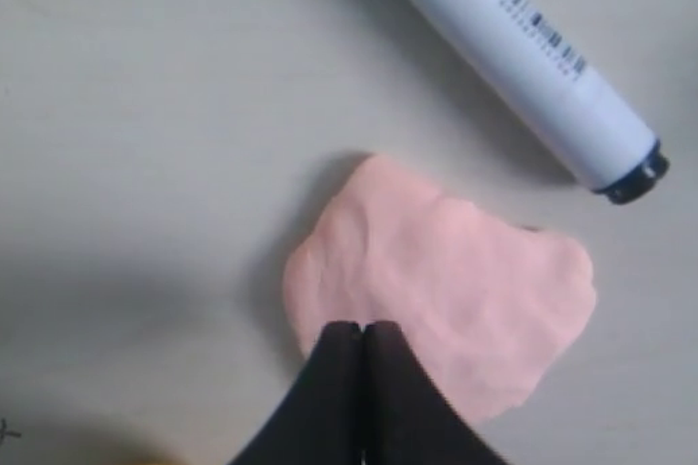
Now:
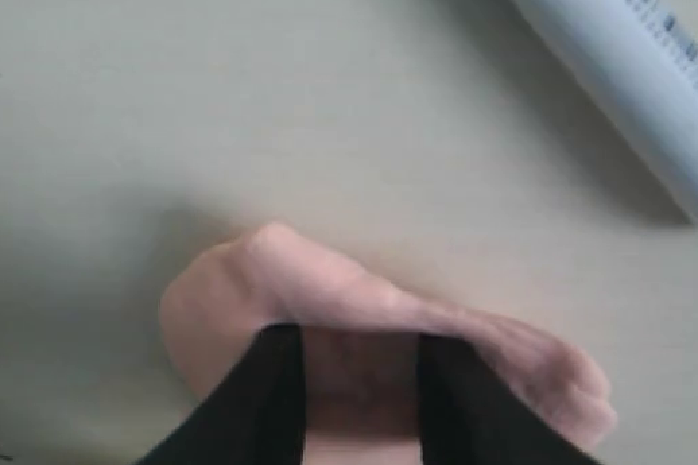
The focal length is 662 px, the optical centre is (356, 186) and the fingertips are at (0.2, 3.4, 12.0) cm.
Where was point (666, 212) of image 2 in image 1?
[558, 172]
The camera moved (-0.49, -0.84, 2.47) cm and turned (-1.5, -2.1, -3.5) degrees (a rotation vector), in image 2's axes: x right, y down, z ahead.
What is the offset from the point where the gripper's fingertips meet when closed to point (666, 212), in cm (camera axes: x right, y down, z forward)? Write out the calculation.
In image 1: (558, 172)
Lens distortion: small
Corrected for the turn = (558, 172) rotated by (1.5, 2.1, 3.5) degrees = (586, 168)
Disparity in x = 586 - 666 = -80 px
Pixels from centre = 586 - 356 = 230 px
Depth = (focal length * move right - pixels from centre * move ahead) / disparity = (662 * (-0.49) - 230 * 2.47) / (-80) = (-324.38 - 568.1) / (-80) = -892.48 / (-80) = 11.2 cm
Right of the camera = (x - centre x) * depth / focal length = (666 - 356) * 11.2 / 662 = 5.2 cm
Down from the camera = (y - centre y) * depth / focal length = (212 - 186) * 11.2 / 662 = 0.4 cm
Offset = (right, down, depth) - fingertips = (5.2, 0.4, 11.2) - (0.2, 3.4, 12.0) = (5.0, -3.0, -0.8) cm
If I closed now, would that point be between the fingertips? no
